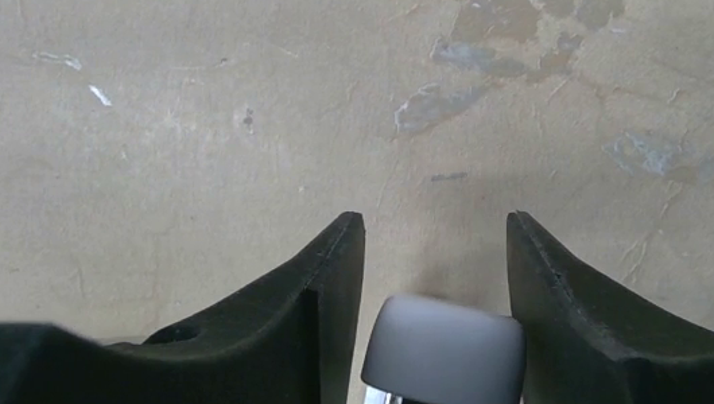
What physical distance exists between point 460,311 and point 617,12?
139 mm

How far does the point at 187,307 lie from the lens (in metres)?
0.226

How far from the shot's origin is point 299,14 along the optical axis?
20.4 centimetres

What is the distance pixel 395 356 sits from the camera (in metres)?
0.102

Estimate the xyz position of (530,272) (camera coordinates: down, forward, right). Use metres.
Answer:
(0.013, 0.107, 0.032)

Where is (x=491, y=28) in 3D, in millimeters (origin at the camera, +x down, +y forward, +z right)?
(-60, 196, 46)

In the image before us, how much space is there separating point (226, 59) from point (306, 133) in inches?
1.48

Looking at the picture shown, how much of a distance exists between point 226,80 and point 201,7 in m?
0.026

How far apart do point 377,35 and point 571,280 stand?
132 mm

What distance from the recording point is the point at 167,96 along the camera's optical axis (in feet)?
0.705

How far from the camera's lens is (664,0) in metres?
0.186

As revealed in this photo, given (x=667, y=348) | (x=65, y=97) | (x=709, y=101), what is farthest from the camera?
(x=65, y=97)

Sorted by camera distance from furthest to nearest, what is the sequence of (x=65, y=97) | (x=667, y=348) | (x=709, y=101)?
(x=65, y=97), (x=709, y=101), (x=667, y=348)

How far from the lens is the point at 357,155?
0.685ft

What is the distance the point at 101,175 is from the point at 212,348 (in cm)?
17.2

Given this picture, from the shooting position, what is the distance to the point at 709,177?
19.2 centimetres

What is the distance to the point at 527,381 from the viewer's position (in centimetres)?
11.1

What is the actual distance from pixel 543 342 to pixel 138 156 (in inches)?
6.64

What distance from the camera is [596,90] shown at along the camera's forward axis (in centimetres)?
19.4

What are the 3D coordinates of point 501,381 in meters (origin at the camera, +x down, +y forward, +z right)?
(0.031, 0.100, 0.025)

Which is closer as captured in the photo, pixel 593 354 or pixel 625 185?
pixel 593 354

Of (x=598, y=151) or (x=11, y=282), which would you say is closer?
(x=598, y=151)

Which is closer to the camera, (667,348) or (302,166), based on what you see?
(667,348)
